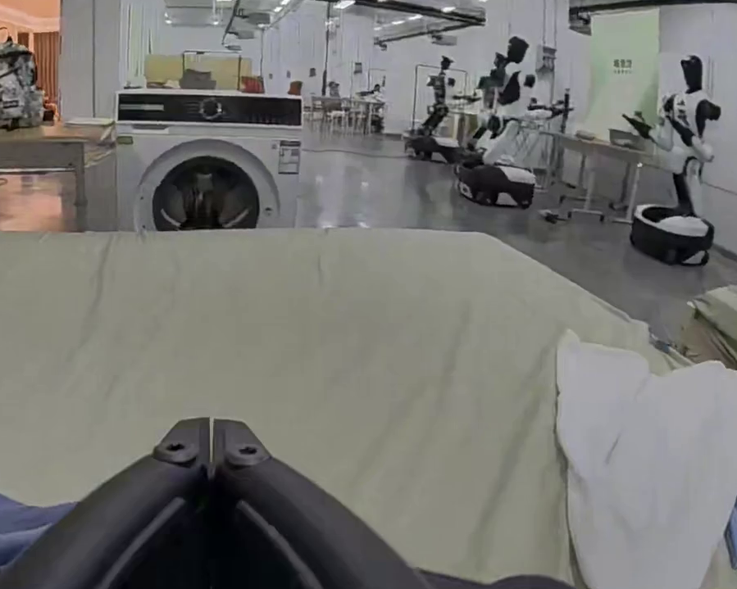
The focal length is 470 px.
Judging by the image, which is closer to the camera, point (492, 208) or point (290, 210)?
point (290, 210)

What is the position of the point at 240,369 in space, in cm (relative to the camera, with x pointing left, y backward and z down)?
(13.5, -49.1, 8.3)

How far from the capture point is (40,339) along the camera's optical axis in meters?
0.444

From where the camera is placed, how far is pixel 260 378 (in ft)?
1.581

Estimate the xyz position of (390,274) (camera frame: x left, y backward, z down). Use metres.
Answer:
(-0.038, -0.806, -0.034)

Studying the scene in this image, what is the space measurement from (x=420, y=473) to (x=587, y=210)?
15.062 ft

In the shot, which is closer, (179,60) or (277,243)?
(277,243)

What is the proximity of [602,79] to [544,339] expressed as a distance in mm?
5112

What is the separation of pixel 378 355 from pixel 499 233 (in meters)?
3.164

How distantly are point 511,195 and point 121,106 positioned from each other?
12.101ft

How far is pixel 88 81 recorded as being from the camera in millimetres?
4783

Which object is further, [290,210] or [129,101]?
[290,210]

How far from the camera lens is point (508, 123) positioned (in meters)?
4.124

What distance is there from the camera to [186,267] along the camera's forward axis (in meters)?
0.701

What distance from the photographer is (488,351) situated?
60.6cm

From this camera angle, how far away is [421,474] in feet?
1.308

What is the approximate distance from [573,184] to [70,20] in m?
6.811

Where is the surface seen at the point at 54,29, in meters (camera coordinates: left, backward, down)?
(4.019, -4.486, -3.572)

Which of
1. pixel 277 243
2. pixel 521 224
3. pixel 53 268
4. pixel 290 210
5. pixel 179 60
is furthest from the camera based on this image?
pixel 179 60

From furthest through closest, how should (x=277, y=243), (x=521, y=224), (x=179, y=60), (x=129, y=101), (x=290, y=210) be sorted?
(x=179, y=60) > (x=521, y=224) > (x=290, y=210) > (x=129, y=101) > (x=277, y=243)

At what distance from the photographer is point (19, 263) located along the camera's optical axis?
0.601 meters

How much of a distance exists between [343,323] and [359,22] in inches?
296.34

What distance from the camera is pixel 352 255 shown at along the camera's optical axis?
2.824 feet
